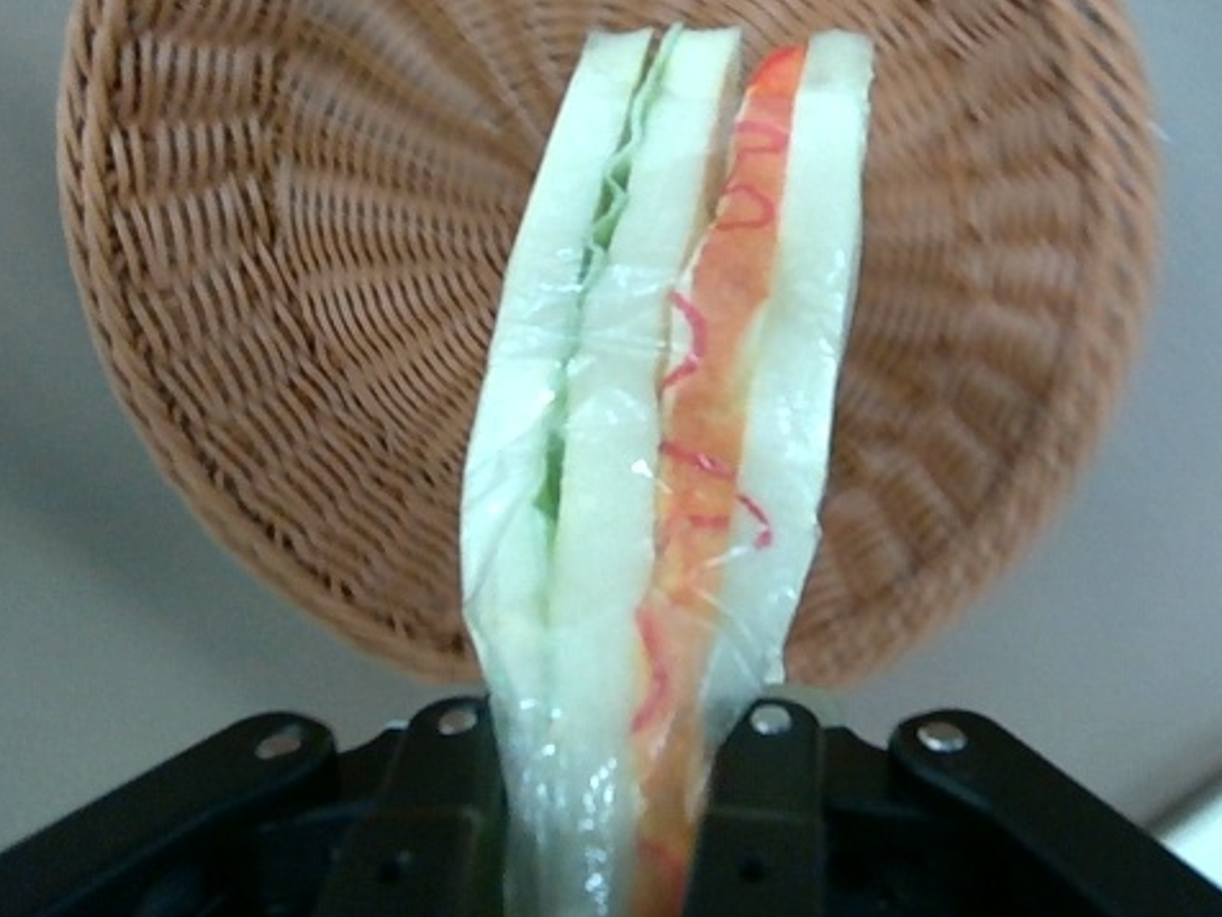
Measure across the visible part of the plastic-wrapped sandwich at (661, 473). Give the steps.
Real size ≈ 4.6 cm
Endpoints: (471, 446), (819, 496)
Size in the image = √((819 - 471)² + (496 - 446)²) = 352 px
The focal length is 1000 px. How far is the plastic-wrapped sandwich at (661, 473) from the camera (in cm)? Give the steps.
Distance from the camera = focal length · real size / size in the image = 1000 · 4.6 / 352 = 13.1 cm
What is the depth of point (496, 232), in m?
0.308
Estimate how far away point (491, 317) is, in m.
0.316
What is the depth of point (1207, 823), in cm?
34.9
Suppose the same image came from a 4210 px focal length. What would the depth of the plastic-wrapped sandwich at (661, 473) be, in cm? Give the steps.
Distance from the camera = focal length · real size / size in the image = 4210 · 4.6 / 352 = 55.0 cm
